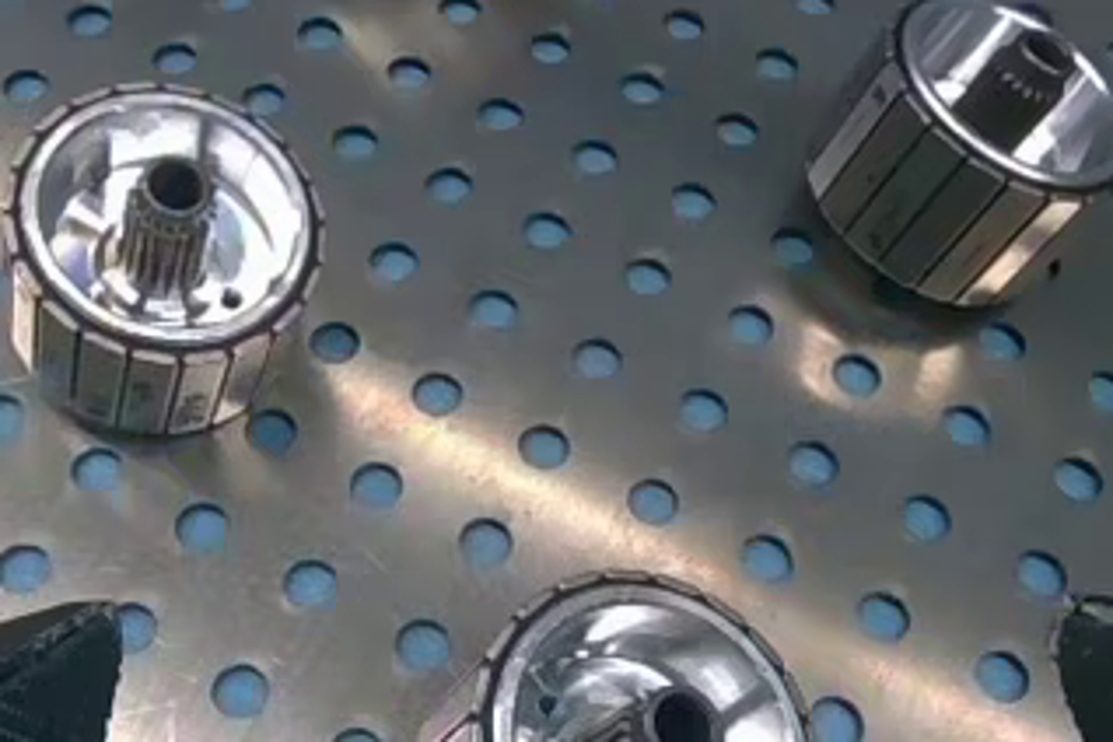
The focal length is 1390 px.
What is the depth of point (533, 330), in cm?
20.0
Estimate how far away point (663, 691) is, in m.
0.144
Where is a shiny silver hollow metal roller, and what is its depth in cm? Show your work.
Location: (974, 131)
Edges: (865, 259), (1062, 37)
Apparent size = √((1062 − 865)² + (259 − 37)²) = 297 px
True size ≈ 4.0 cm
Depth = focal length × true size ÷ apparent size = 1390 × 4.0 ÷ 297 = 18.7 cm
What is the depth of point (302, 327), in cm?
19.6
